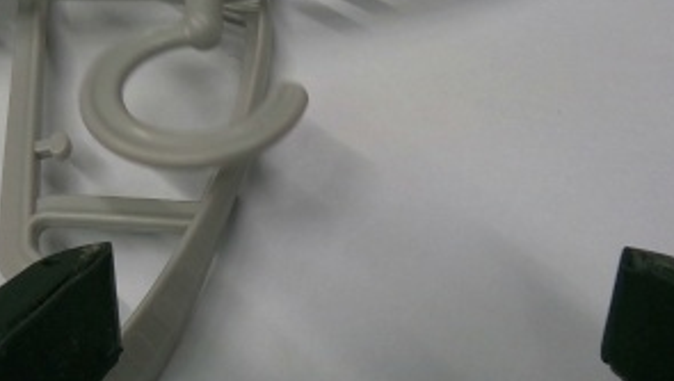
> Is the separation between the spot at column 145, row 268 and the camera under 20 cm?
yes
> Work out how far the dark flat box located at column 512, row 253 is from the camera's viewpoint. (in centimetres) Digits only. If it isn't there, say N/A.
N/A
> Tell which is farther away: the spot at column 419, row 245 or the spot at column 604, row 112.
spot at column 604, row 112
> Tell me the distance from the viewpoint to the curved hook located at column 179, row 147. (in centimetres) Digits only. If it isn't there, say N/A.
15.2
